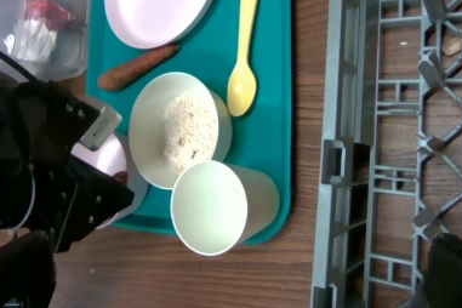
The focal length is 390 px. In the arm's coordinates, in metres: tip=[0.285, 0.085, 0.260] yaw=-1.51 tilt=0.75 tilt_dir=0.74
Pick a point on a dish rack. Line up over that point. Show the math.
Dish rack: pixel (383, 200)
Going straight down, the gripper lands at: (401, 191)
Gap right in the picture ≈ -0.016 m
Gap up in the picture ≈ -0.009 m
Picture right, in the arm's axes = (cos(yaw), sin(yaw)) = (cos(-1.51), sin(-1.51)) = (0.061, -0.998)
Picture up, in the arm's axes = (-sin(yaw), cos(yaw)) = (0.998, 0.061)
Move = gap right · picture right + gap up · picture up = -0.016 · (0.061, -0.998) + (-0.009) · (0.998, 0.061) = (-0.010, 0.015) m
Goal = tip + move = (0.285, 0.085) + (-0.010, 0.015) = (0.275, 0.100) m
Distance to move = √((-0.010)² + 0.015²) = 0.018 m
Lined up to begin with (within 0.02 m)? 0.018 < 0.02, so yes
